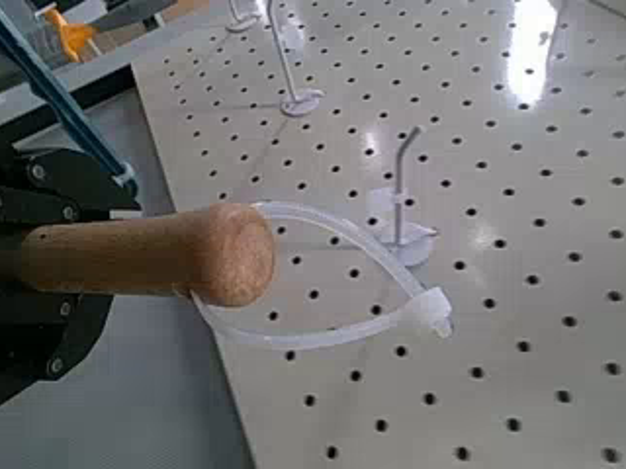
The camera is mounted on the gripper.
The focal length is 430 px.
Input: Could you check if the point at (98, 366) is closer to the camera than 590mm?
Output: yes
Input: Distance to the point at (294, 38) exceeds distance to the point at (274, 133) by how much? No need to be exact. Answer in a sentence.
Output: The distance from the camera to the point at (294, 38) minus the distance to the point at (274, 133) comes out to 74mm.
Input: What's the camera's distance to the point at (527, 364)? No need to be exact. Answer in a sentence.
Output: Relative to the camera, the point at (527, 364) sits at a depth of 219mm.
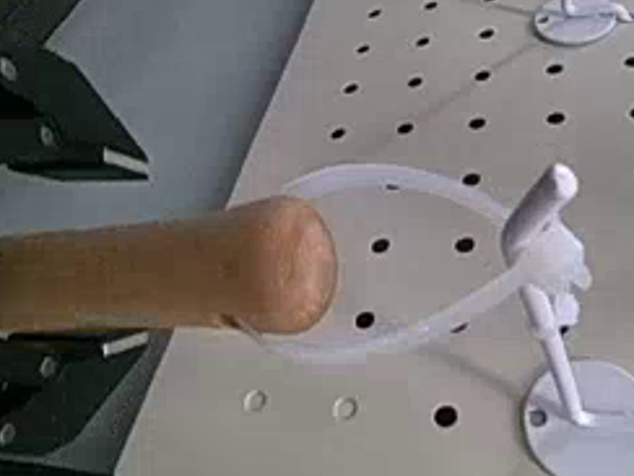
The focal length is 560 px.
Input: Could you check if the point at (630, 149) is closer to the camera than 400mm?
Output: yes
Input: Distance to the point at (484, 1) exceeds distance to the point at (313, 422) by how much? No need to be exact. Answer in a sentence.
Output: The distance from the camera to the point at (484, 1) minus the distance to the point at (313, 422) comes out to 99mm.
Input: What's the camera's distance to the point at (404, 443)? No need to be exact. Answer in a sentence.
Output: Relative to the camera, the point at (404, 443) sits at a depth of 148mm.
